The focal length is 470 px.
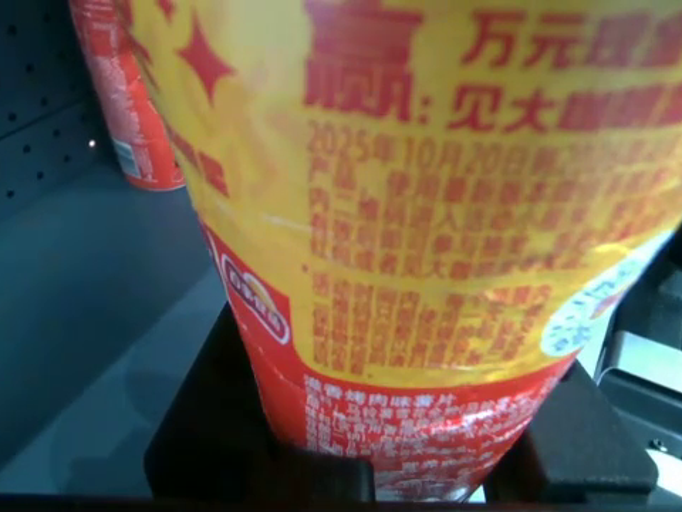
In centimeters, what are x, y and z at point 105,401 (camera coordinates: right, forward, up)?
(-12.6, 24.4, -7.8)

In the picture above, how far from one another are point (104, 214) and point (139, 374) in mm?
138

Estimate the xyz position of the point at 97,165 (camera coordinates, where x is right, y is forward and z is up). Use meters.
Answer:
(-0.196, 0.369, 0.073)

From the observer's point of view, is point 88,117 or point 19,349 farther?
point 88,117

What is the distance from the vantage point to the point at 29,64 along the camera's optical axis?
1.000 feet

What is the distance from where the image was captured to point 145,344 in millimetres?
270

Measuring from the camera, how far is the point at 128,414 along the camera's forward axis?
0.24 metres

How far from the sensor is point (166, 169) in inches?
13.81

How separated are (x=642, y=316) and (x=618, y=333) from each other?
3.6cm

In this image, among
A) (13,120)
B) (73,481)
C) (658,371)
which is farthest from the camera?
(658,371)

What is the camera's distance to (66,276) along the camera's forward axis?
0.966 ft

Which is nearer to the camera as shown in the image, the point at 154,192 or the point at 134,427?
the point at 134,427

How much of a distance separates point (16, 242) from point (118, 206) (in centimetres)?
6.9

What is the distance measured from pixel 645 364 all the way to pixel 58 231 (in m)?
0.52

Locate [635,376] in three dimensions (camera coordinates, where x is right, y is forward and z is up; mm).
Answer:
(281, 442, -114)

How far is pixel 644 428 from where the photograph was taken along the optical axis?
42.6 centimetres

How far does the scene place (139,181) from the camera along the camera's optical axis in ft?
1.16

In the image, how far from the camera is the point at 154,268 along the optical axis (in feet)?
1.01

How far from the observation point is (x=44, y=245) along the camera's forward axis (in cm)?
30.9

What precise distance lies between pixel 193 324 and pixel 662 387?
42.2cm

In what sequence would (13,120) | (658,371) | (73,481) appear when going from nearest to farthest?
(73,481) < (13,120) < (658,371)

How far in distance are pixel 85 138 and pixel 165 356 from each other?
201 millimetres

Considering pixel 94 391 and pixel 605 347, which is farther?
pixel 605 347
